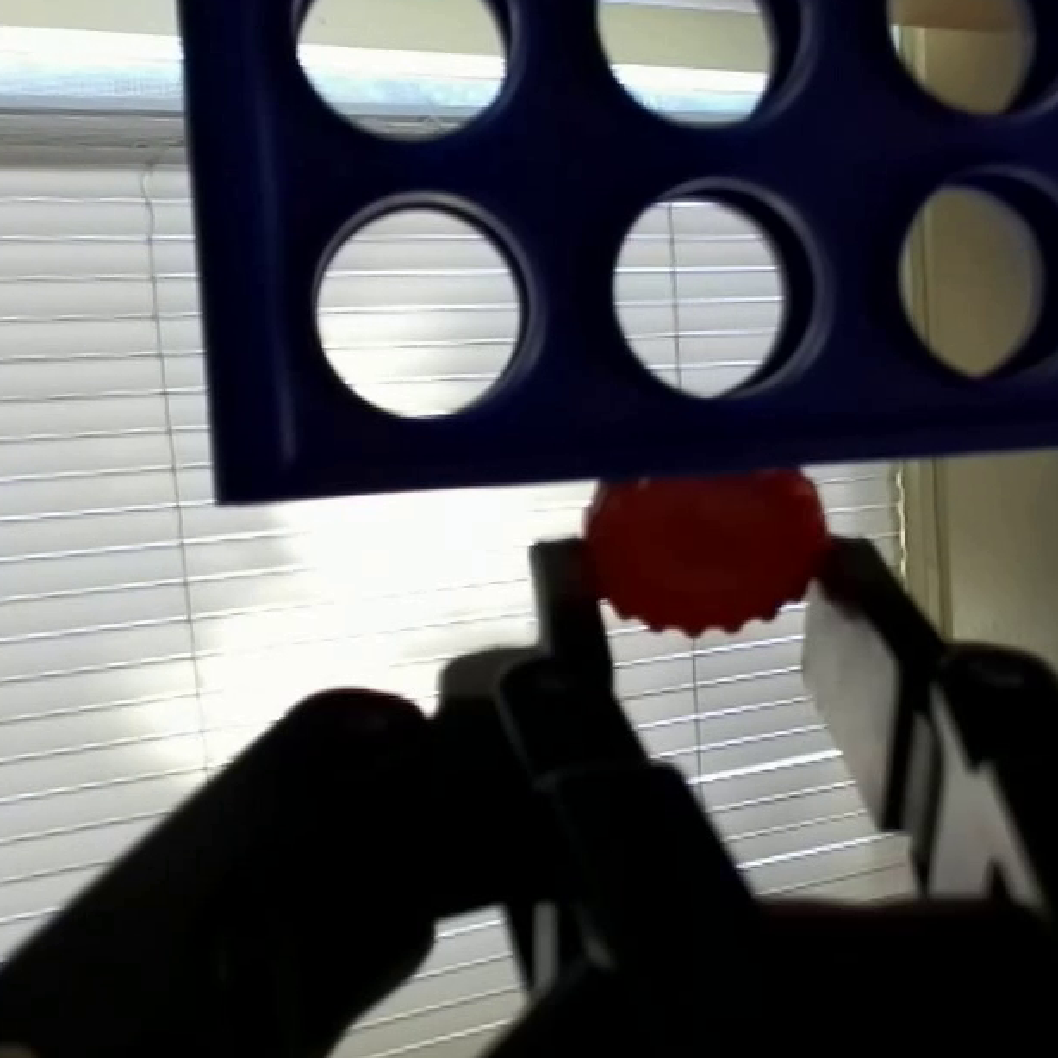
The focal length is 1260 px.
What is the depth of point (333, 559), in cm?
74.9
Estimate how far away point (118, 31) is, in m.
0.710
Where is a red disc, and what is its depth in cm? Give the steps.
Location: (707, 545)
Edge pixels: (588, 564), (827, 545)
Span in the image = sqrt((827 - 588)**2 + (564 - 545)**2) = 240 px
True span ~ 3.0 cm
Depth = focal length * true span / span in the image = 1260 * 3.0 / 240 = 15.8 cm
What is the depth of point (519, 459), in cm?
15.0
